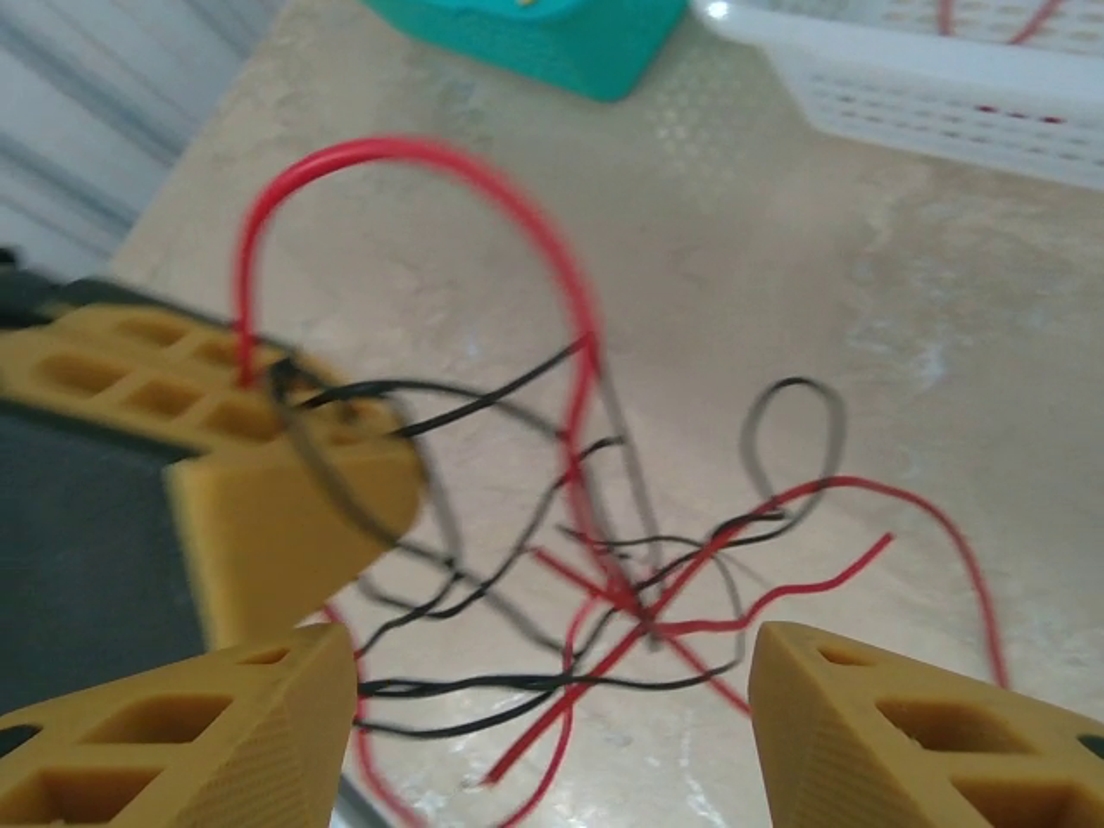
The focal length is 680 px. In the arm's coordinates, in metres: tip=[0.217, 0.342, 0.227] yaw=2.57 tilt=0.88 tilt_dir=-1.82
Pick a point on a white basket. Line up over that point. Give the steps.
White basket: at (868, 68)
Spot straight below the gripper: (739, 659)
Gap right in the picture ~ 0.072 m
Gap up in the picture ~ 0.185 m
Picture right, in the arm's axes = (cos(yaw), sin(yaw)) = (cos(2.57), sin(2.57)) = (-0.841, 0.541)
Picture up, in the arm's axes = (-sin(yaw), cos(yaw)) = (-0.541, -0.841)
Move = gap right * picture right + gap up * picture up = 0.072 * (-0.841, 0.541) + 0.185 * (-0.541, -0.841) = (-0.161, -0.117) m
New position = tip + move = (0.217, 0.342) + (-0.161, -0.117) = (0.056, 0.225) m
Length of the move = sqrt((-0.161)**2 + (-0.117)**2) = 0.199 m
Lined up already (within 0.02 m)? 0.199 >= 0.02, so no
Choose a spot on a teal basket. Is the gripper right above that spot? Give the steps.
Teal basket: at (592, 47)
Spot straight below the gripper: (739, 659)
Gap right in the picture ~ -0.036 m
Gap up in the picture ~ 0.280 m
Picture right, in the arm's axes = (cos(yaw), sin(yaw)) = (cos(2.57), sin(2.57)) = (-0.841, 0.541)
Picture up, in the arm's axes = (-sin(yaw), cos(yaw)) = (-0.541, -0.841)
Move = gap right * picture right + gap up * picture up = -0.036 * (-0.841, 0.541) + 0.280 * (-0.541, -0.841) = (-0.121, -0.255) m
New position = tip + move = (0.217, 0.342) + (-0.121, -0.255) = (0.096, 0.087) m
Length of the move = sqrt((-0.121)**2 + (-0.255)**2) = 0.282 m
Lined up (within 0.02 m)? 0.282 >= 0.02, so no
